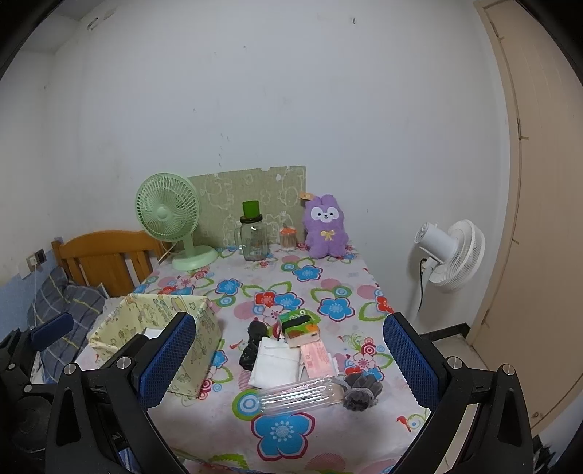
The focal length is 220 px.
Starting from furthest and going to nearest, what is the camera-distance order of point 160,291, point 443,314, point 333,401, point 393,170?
point 443,314, point 393,170, point 160,291, point 333,401

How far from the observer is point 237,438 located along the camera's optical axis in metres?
0.21

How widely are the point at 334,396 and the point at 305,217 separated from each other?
0.57 m

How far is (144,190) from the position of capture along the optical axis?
21.25 inches

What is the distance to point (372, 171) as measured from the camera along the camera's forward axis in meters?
0.74

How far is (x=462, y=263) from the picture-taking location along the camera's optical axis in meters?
0.57

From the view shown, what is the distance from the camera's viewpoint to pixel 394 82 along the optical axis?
59.7 centimetres

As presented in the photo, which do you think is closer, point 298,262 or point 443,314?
point 298,262

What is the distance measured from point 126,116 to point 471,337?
2.17m

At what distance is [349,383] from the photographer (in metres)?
0.27

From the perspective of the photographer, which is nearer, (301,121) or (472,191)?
(301,121)

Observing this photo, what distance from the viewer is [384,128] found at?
0.68 metres

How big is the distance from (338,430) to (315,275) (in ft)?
1.38

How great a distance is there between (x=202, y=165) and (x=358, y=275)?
644mm

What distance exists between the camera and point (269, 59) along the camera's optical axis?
0.57 metres

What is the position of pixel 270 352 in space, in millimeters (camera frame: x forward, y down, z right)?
(321, 157, -29)

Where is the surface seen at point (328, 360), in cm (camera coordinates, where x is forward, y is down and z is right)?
(31.3, 17.1, 6.1)

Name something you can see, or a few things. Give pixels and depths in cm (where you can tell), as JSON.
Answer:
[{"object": "green fan", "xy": [169, 219], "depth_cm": 57.4}, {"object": "clear plastic case", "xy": [299, 396]}, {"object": "dark grey scrunchie", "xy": [361, 390], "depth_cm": 24.4}, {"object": "small jar", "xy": [288, 237], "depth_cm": 75.0}, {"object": "pink packet", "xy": [318, 359], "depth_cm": 31.6}, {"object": "purple plush", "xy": [325, 228], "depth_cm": 69.6}]
